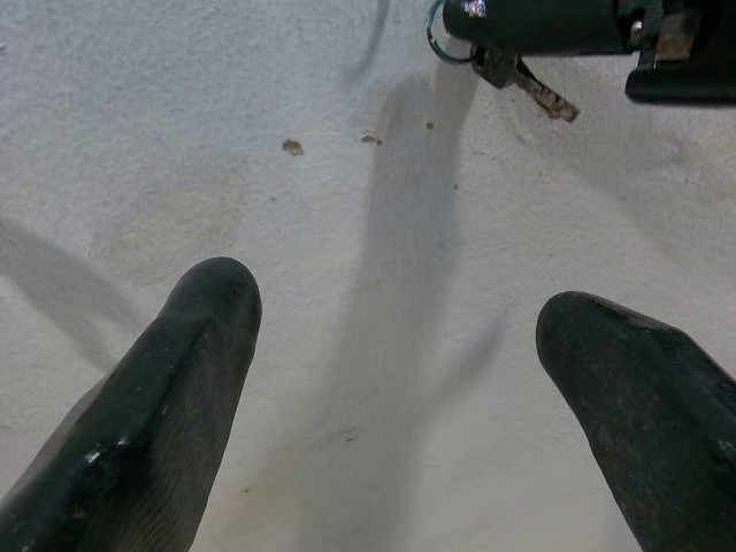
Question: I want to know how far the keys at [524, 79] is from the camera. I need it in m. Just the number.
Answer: 0.194

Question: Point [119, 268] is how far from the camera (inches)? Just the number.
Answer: 8.3

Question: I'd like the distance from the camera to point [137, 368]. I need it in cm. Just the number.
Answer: 6.4

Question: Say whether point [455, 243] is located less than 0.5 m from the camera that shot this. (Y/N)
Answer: Y.

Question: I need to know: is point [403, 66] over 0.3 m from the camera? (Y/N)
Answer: N.

